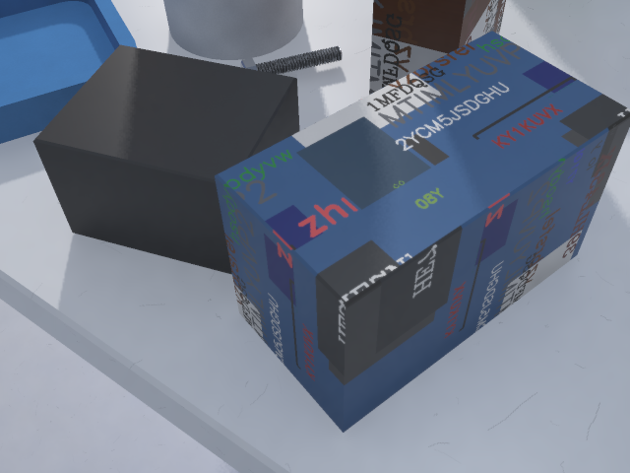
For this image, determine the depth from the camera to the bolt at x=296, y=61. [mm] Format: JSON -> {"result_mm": 352}
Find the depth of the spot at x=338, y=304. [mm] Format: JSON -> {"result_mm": 178}
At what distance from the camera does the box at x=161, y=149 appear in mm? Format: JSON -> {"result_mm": 246}
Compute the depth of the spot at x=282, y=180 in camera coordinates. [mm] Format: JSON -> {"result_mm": 204}
